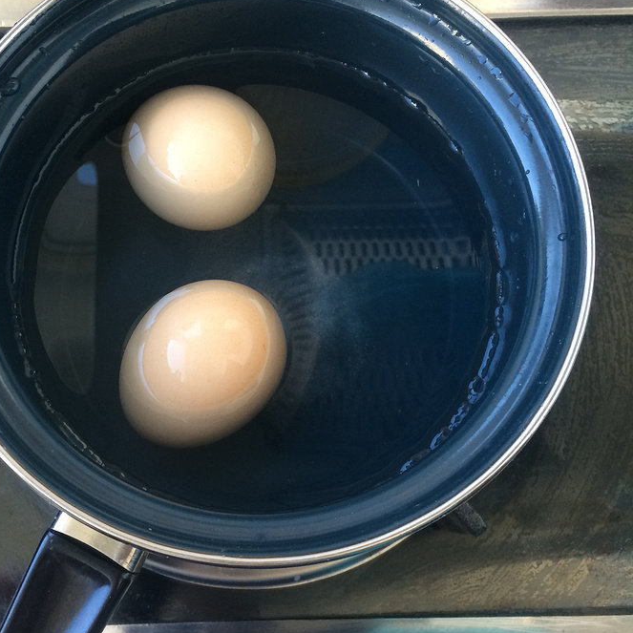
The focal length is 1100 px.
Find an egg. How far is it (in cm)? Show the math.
Pixel: (200, 364)
Edges: (136, 429), (265, 299)
Span in pixels = sqrt((265 - 136)^2 + (429 - 299)^2) = 183 px
True span: about 5.6 cm
Distance = focal length * true span / span in pixels = 1100 * 5.6 / 183 = 33.7 cm
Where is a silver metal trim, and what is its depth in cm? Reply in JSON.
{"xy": [232, 558], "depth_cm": 27.1}
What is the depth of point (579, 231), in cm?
29.7
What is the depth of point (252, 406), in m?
0.340
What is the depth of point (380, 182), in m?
0.373
